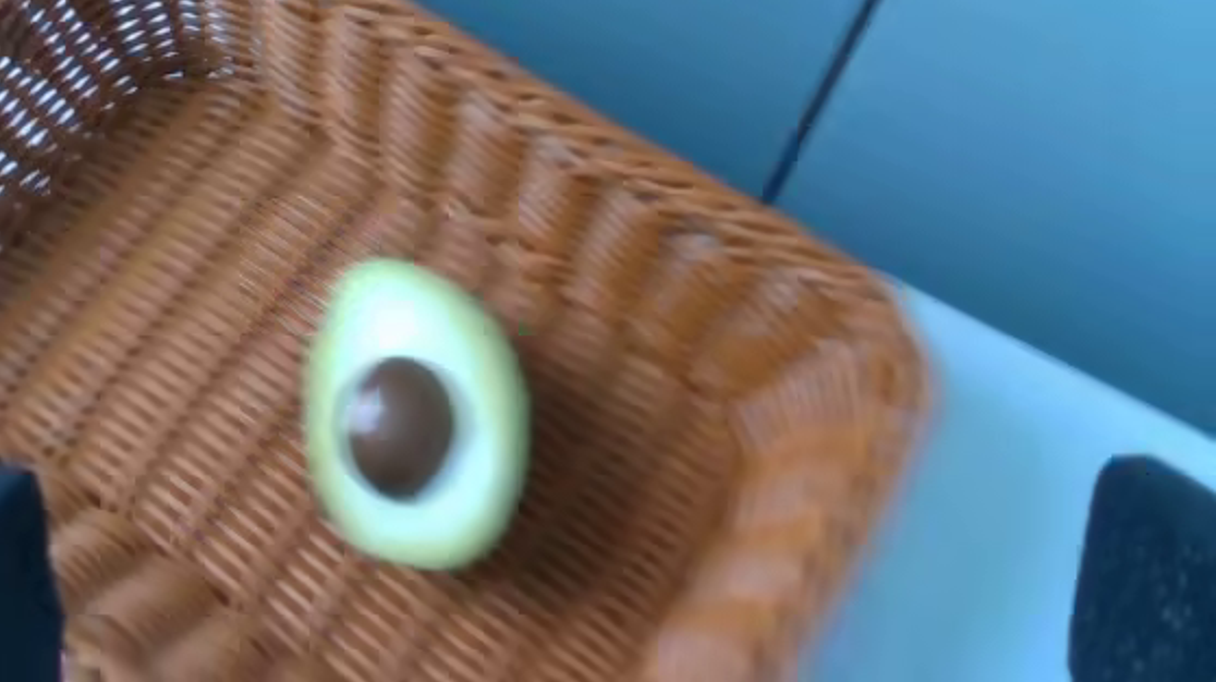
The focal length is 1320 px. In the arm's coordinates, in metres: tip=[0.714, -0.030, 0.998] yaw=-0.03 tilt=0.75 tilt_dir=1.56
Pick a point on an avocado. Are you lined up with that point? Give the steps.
Avocado: pixel (415, 410)
Where the gripper would land if lowered straight down: (513, 609)
Offset right in the picture ≈ -0.026 m
Offset up in the picture ≈ 0.048 m
Picture right, in the arm's axes = (cos(yaw), sin(yaw)) = (cos(-0.03), sin(-0.03)) = (1.000, -0.030)
Picture up, in the arm's axes = (-sin(yaw), cos(yaw)) = (0.030, 1.000)
Move = offset right · picture right + offset up · picture up = -0.026 · (1.000, -0.030) + 0.048 · (0.030, 1.000) = (-0.025, 0.049) m
Target = tip + move = (0.714, -0.030) + (-0.025, 0.049) = (0.689, 0.019) m
Distance to move = √((-0.025)² + 0.049²) = 0.055 m
Lined up (within 0.02 m)? 0.055 ≥ 0.02, so no
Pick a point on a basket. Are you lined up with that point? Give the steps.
Basket: pixel (737, 293)
Where the gripper would land if lowered straight down: (513, 609)
Offset right in the picture ≈ 0.066 m
Offset up in the picture ≈ 0.086 m
Picture right, in the arm's axes = (cos(yaw), sin(yaw)) = (cos(-0.03), sin(-0.03)) = (1.000, -0.030)
Picture up, in the arm's axes = (-sin(yaw), cos(yaw)) = (0.030, 1.000)
Move = offset right · picture right + offset up · picture up = 0.066 · (1.000, -0.030) + 0.086 · (0.030, 1.000) = (0.069, 0.084) m
Target = tip + move = (0.714, -0.030) + (0.069, 0.084) = (0.783, 0.054) m
Distance to move = √(0.069² + 0.084²) = 0.109 m
Lined up (within 0.02 m)? 0.109 ≥ 0.02, so no
